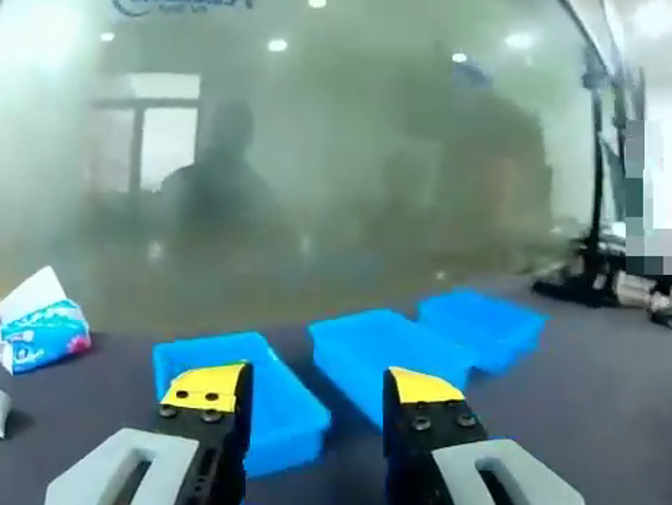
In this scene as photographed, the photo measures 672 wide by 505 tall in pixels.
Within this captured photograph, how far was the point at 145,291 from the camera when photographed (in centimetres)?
38.3

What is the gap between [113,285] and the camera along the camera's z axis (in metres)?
0.356

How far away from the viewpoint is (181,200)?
38.4 cm

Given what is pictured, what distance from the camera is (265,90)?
0.404 metres

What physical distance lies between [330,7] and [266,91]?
212 millimetres

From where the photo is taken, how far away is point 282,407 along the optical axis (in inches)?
8.76

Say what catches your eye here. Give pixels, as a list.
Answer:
- frosted glass wall (285, 135)
- dark table (603, 410)

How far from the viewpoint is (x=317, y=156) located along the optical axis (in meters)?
0.468

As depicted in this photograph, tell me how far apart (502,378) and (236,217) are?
16.61 inches

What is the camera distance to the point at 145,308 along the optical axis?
38.7 cm

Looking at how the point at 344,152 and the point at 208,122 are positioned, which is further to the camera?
the point at 344,152

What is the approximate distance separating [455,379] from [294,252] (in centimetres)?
31.0

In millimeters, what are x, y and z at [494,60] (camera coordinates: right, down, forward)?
(448, -523, 642)

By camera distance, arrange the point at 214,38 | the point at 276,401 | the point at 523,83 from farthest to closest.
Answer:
the point at 523,83, the point at 214,38, the point at 276,401

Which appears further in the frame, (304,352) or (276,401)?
(304,352)

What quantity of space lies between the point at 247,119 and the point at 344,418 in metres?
0.403

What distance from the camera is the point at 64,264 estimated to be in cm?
31.1

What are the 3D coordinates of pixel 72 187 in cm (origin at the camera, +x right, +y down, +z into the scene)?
(-36.2, -8.6, 30.0)
